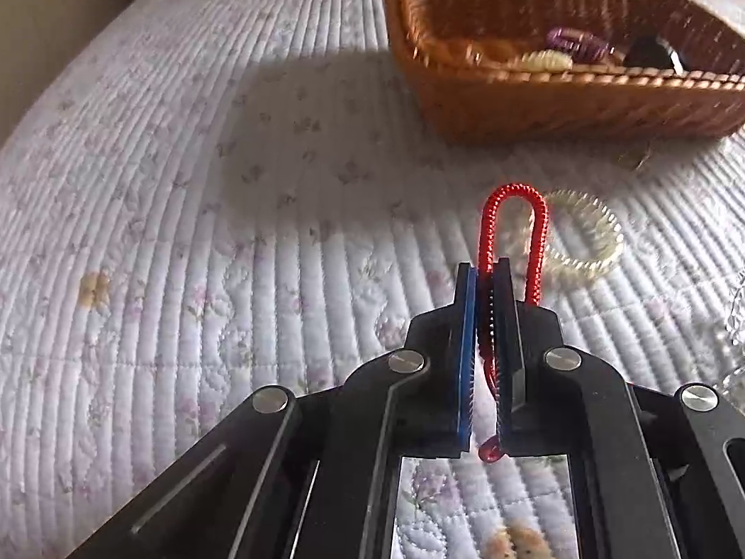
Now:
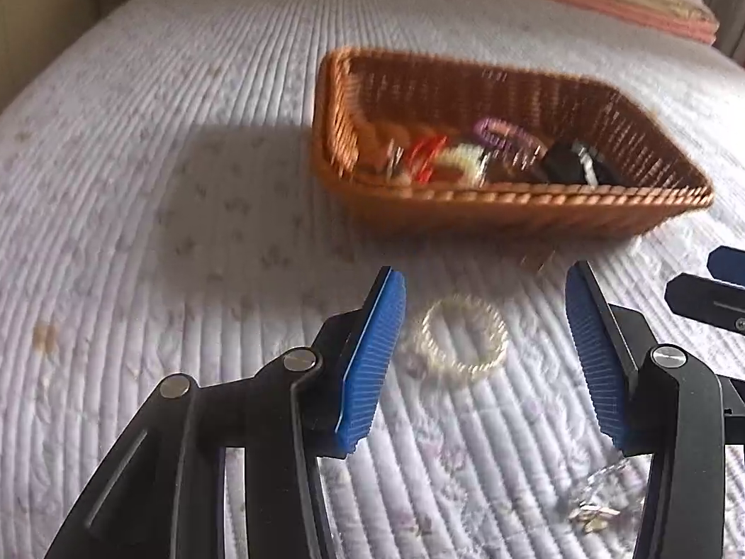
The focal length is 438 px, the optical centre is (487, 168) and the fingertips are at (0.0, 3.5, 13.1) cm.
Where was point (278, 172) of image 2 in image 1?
[349, 92]
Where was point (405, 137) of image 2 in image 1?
[479, 46]
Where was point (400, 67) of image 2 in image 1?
out of view
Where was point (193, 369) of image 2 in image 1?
[267, 299]
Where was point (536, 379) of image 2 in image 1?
[655, 276]
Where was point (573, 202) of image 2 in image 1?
[670, 85]
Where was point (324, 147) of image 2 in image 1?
[404, 41]
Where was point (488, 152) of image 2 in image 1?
[567, 53]
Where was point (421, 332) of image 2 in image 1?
[526, 231]
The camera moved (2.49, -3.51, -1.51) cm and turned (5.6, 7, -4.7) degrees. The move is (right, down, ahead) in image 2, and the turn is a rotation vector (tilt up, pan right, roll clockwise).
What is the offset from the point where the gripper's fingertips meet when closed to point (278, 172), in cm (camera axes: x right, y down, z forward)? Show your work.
In image 1: (349, 92)
Lens distortion: too large to triangulate
Depth ≈ 28.6 cm
Right of the camera ≈ -14.8 cm
Down from the camera ≈ 0.3 cm
Offset = (right, down, depth) - fingertips = (-14.8, 0.3, 28.6) - (0.0, 3.5, 13.1) = (-14.8, -3.2, 15.5) cm
Between the fingers? no
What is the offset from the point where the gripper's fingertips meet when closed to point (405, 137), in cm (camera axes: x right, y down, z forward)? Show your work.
In image 1: (479, 46)
Lens distortion: small
Without the rotation = (479, 46) rotated by (-5.6, -7, 4.7) degrees = (434, 88)
Shift in y = 88 - 137 = -49 px
Pixels from centre = 88 - 168 = -80 px
Depth = (focal length * move down - pixels from centre * move ahead) / shift = (438 * (-3.51) - (-80) * (-1.51)) / (-49) = (-1537.38 - 120.8) / (-49) = -1658.18 / (-49) = 33.8 cm
Right of the camera ≈ -6.5 cm
Down from the camera ≈ -2.4 cm
Offset = (right, down, depth) - fingertips = (-6.5, -2.4, 33.8) - (0.0, 3.5, 13.1) = (-6.5, -5.9, 20.7) cm
Between the fingers? no
